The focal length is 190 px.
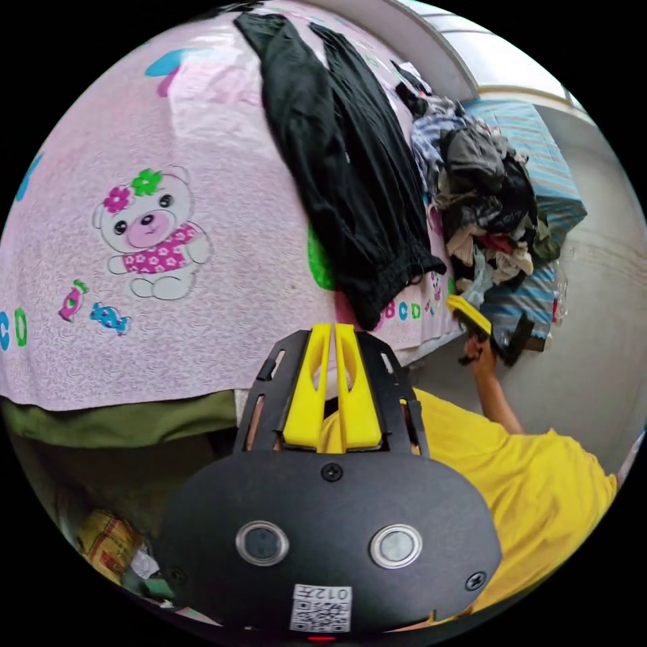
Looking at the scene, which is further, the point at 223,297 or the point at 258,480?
the point at 223,297

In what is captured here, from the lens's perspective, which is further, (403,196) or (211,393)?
(403,196)

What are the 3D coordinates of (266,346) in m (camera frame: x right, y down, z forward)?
(-0.086, 0.025, 0.267)

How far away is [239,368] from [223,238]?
0.578 ft

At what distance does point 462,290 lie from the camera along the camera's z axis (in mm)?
863

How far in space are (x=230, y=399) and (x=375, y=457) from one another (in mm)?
243

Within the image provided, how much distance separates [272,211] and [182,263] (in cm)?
14.1

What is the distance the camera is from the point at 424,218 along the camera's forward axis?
1.519 ft

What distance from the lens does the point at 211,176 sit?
17.0 centimetres

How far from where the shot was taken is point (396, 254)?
1.314 feet

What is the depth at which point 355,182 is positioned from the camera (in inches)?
12.13

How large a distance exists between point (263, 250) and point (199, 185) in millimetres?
127

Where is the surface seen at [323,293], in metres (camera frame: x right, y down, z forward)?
(-0.004, -0.059, 0.312)

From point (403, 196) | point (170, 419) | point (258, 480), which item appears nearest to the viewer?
point (258, 480)

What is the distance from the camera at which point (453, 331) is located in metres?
0.970

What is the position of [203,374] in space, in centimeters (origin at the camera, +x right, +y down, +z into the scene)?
(-16.1, 5.9, 21.5)

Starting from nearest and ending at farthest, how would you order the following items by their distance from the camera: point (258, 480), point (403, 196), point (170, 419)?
point (258, 480) < point (170, 419) < point (403, 196)

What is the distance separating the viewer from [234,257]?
22.0 centimetres

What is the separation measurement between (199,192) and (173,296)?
135mm

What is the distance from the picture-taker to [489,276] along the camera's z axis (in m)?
0.901

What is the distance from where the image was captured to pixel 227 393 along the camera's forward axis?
23.4cm

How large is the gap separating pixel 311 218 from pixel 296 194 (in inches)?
1.79

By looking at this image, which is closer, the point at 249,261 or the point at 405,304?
the point at 249,261
